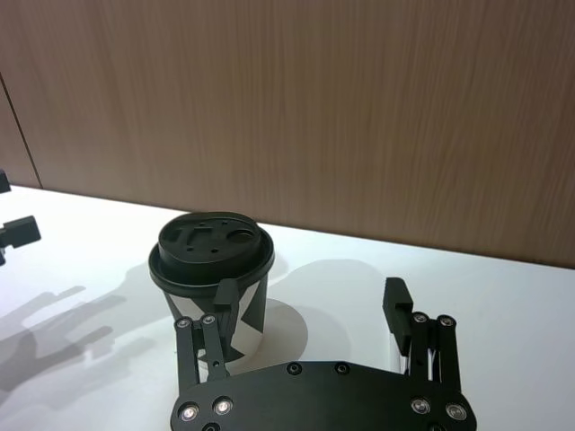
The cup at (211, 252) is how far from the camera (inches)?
It's about 9.2 inches away.
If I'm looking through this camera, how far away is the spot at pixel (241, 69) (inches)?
The depth is 15.8 inches.
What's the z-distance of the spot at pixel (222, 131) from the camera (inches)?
17.5 inches, roughly.
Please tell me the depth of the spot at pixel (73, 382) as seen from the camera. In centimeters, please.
Estimated at 26.9 centimeters.
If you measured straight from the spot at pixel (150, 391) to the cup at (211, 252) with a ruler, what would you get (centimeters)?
About 12.2 centimeters.
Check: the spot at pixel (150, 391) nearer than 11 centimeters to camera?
Nope
